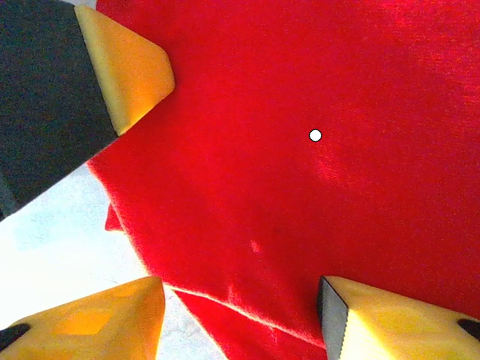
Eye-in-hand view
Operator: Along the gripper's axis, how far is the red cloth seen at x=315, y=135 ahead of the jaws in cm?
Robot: Around 2.0 cm to go.
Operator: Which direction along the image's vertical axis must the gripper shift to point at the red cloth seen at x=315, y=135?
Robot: Up, as the camera sees it.
